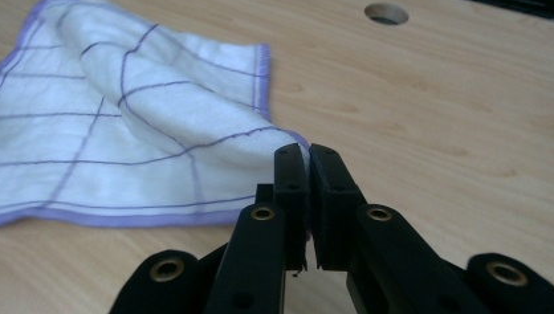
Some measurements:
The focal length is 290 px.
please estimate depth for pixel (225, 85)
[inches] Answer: 9.5 in.
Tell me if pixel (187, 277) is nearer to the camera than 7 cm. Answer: Yes.
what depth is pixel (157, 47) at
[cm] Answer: 23.8 cm.
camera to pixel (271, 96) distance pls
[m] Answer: 0.240 m.
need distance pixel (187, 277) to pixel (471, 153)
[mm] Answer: 224 mm.
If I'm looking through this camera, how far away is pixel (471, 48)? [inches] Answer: 11.4 in.
